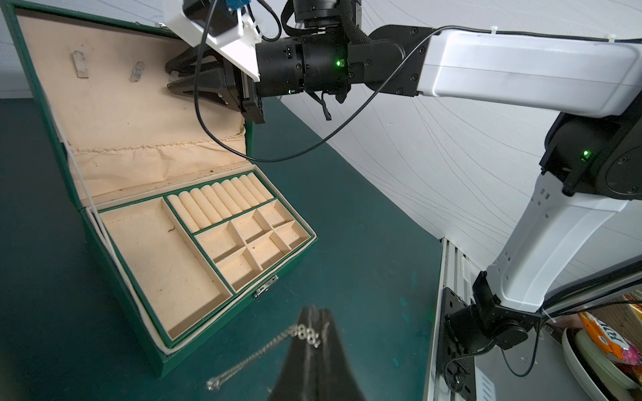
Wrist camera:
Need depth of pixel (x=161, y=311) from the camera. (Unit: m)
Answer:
0.204
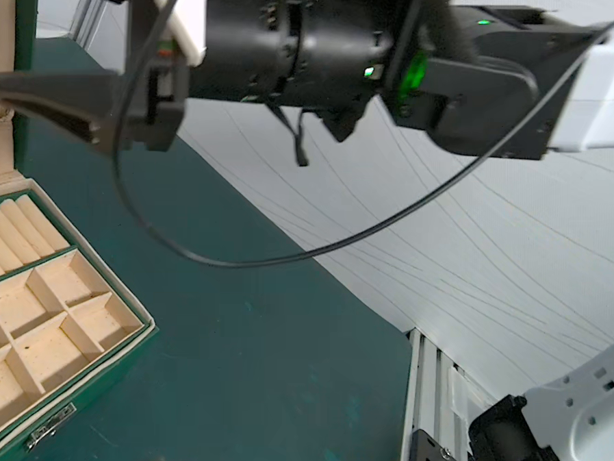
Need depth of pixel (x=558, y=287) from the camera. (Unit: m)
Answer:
0.722
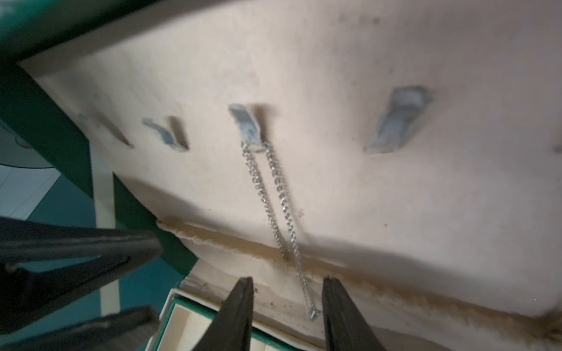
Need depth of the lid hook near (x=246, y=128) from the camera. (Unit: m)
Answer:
0.075
